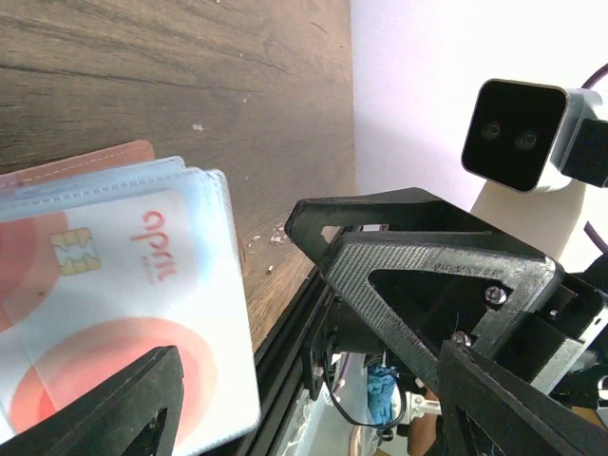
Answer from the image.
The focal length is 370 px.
Looking through the camera, the spot at pixel (255, 156) is about 257 millimetres away.
Looking through the camera, the spot at pixel (142, 36) is about 150 millimetres away.
Looking through the camera, the spot at pixel (254, 265) is about 259 millimetres away.
Looking through the camera, the spot at pixel (535, 272) is about 126 millimetres away.
Looking through the camera, the spot at pixel (82, 68) is about 124 millimetres away.
Looking through the camera, the spot at pixel (302, 142) is about 360 millimetres away.
From where the picture was taken, the spot at pixel (320, 307) is about 408 millimetres away.
